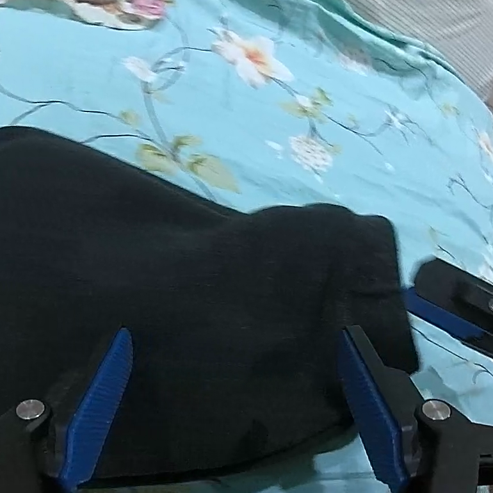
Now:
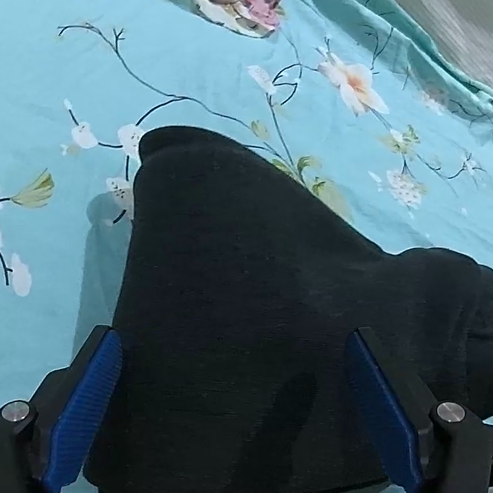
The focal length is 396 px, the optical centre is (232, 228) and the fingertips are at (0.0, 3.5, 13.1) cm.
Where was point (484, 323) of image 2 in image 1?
[371, 280]
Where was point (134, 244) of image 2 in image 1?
out of view
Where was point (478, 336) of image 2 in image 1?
[366, 295]
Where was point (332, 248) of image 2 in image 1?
[157, 218]
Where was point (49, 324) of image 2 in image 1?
out of view
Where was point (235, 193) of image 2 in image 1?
[51, 183]
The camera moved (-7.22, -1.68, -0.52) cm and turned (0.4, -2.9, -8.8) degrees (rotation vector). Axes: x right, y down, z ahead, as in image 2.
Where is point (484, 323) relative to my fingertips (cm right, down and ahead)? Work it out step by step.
In image 1: (371, 280)
Lens distortion: too large to triangulate
Depth by eye ≈ 19.2 cm
Right of the camera ≈ 14.7 cm
Down from the camera ≈ 5.5 cm
From the fingertips = (right, down, depth) − fingertips = (14.7, 5.5, 19.2) − (0.0, 3.5, 13.1) = (14.7, 2.0, 6.1) cm
Is that point where the fingertips would close? no
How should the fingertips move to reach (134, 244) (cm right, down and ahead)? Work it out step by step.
In image 1: out of view, so can't triangulate
Depth by eye ≈ 15.1 cm
Right of the camera = (x − centre x) × depth / focal length = (134 − 232) × 15.1 / 396 = -3.7 cm
Down from the camera = (y − centre y) × depth / focal length = (244 − 228) × 15.1 / 396 = 0.6 cm
From the fingertips = (right, down, depth) − fingertips = (-3.7, 0.6, 15.1) − (0.0, 3.5, 13.1) = (-3.7, -2.9, 2.0) cm
Is that point where the fingertips would close? no
